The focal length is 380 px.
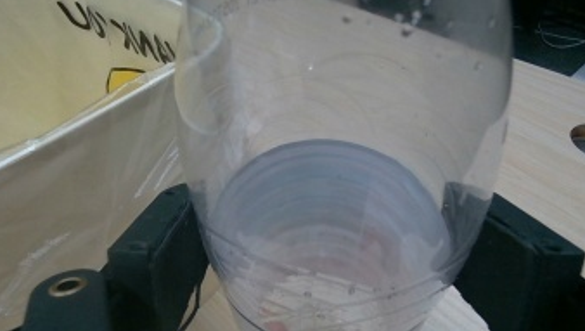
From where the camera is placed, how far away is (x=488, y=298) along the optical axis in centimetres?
8.0

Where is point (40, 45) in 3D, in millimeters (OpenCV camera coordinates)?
(-148, -70, 221)

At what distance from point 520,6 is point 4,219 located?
6.488ft

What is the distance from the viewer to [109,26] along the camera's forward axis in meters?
0.207

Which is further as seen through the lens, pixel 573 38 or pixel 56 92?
pixel 573 38

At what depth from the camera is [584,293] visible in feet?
0.218

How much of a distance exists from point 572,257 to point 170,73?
4.34 inches

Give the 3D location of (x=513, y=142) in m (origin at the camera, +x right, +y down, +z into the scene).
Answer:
(0.179, -0.018, 0.305)

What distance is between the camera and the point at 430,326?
7.94 inches

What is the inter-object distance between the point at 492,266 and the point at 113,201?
0.109 meters

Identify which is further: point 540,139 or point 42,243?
point 540,139

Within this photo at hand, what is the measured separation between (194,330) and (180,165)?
124mm

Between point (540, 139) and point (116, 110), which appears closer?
point (116, 110)

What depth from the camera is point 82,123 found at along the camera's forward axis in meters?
0.102

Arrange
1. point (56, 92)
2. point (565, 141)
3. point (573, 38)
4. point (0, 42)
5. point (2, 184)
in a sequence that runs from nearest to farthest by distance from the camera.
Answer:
point (2, 184), point (0, 42), point (56, 92), point (565, 141), point (573, 38)

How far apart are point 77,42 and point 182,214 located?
8.03 inches

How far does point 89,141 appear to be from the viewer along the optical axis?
0.106 metres

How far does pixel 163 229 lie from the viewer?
0.236 feet

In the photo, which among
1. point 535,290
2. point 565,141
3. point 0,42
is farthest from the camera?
point 565,141

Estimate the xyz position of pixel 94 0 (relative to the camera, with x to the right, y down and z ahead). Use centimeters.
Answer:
(-10.7, -8.9, 20.5)

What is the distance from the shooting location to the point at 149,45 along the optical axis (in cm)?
19.4

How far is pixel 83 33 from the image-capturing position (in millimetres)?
226
